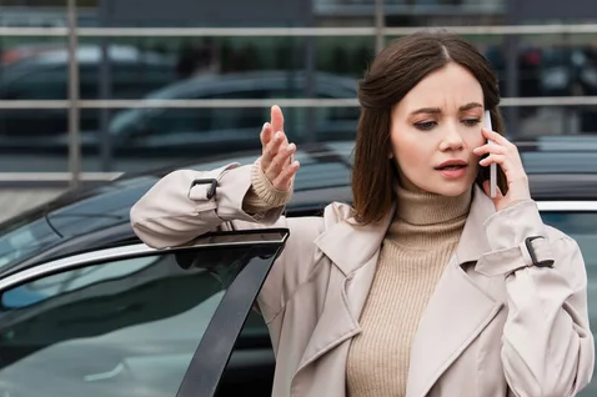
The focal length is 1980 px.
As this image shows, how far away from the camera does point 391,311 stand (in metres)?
3.31

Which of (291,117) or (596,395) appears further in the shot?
(291,117)

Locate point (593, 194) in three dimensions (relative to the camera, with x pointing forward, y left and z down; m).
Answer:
(3.97, -0.59, -0.01)

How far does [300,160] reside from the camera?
4.41 meters

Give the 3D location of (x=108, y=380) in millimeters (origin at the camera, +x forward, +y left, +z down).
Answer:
(4115, 395, 377)

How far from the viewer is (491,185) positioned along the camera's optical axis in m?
3.25

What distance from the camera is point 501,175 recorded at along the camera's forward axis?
10.8 feet

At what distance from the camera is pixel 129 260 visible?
386 cm

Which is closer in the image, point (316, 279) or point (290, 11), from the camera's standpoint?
point (316, 279)

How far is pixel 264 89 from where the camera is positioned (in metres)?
11.6

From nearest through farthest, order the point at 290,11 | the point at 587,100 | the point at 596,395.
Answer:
the point at 596,395 < the point at 587,100 < the point at 290,11

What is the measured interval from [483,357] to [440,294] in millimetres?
161

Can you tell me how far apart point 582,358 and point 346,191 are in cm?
108

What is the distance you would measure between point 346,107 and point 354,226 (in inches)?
279

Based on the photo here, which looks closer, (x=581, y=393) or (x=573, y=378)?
(x=573, y=378)

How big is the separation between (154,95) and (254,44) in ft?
5.66

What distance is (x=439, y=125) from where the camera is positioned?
3274mm

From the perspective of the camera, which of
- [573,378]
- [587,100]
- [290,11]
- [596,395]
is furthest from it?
[290,11]

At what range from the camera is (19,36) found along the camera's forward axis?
10.8m

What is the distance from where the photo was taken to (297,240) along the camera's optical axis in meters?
3.55

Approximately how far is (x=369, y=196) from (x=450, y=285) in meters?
0.28

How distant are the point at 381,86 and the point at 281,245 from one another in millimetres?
334

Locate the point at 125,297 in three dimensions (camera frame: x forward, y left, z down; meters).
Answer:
(4.01, 0.35, 0.20)
